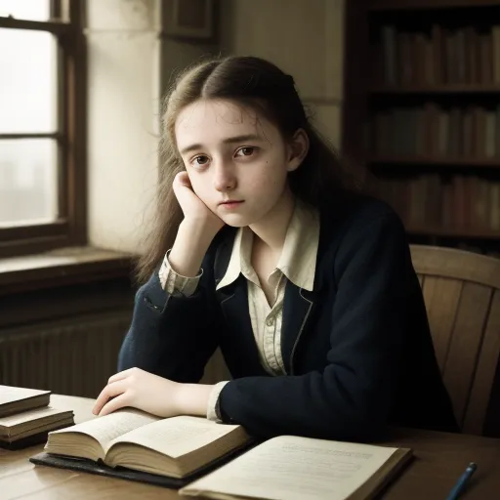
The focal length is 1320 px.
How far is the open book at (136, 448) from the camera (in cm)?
187.7
